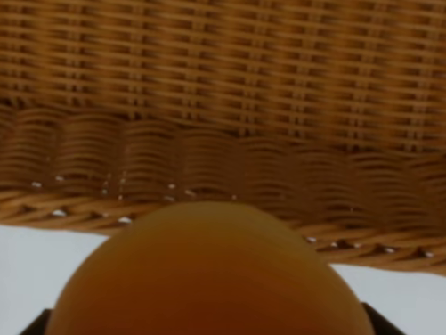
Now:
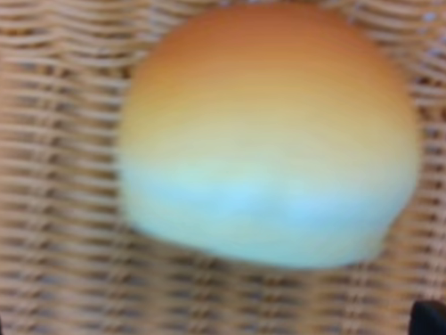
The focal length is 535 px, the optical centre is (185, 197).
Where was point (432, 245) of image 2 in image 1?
out of view
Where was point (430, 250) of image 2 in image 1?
out of view
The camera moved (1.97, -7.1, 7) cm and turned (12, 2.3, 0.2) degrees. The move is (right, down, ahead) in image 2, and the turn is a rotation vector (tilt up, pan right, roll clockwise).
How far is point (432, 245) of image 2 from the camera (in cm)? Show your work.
In image 1: out of view, so can't triangulate
Depth by eye: about 18.5 cm
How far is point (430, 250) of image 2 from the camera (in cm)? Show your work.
In image 1: out of view, so can't triangulate
Depth by eye: about 18.5 cm
